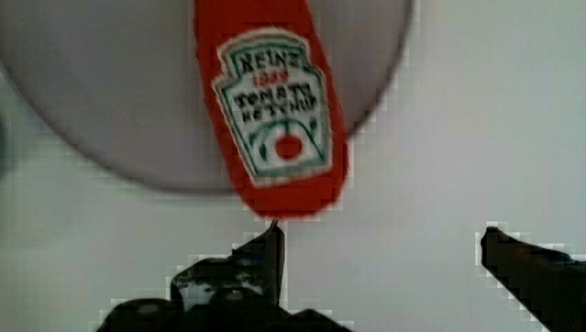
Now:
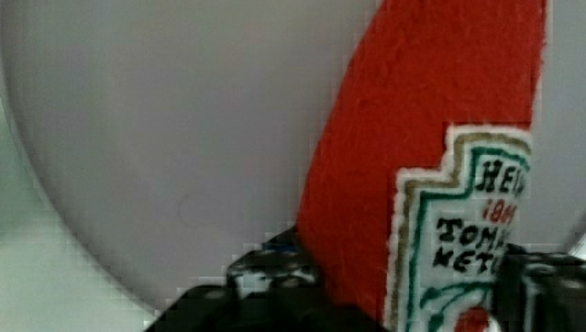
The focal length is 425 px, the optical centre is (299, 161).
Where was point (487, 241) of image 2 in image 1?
moved
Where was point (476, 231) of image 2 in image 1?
moved
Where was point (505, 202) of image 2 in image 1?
moved
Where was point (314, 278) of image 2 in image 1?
on the gripper
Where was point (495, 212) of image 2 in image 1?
moved
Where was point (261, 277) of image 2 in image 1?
on the gripper
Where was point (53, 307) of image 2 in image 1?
out of view
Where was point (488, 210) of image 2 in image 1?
moved
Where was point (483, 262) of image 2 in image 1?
moved
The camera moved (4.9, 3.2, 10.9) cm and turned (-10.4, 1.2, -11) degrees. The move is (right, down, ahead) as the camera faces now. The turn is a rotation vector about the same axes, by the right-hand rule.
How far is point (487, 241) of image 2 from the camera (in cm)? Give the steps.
Same point in image 1: it moved, so can't triangulate
Depth by eye ≈ 13.0 cm
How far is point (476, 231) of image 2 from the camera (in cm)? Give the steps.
Same point in image 1: it moved, so can't triangulate
Depth by eye ≈ 12.8 cm
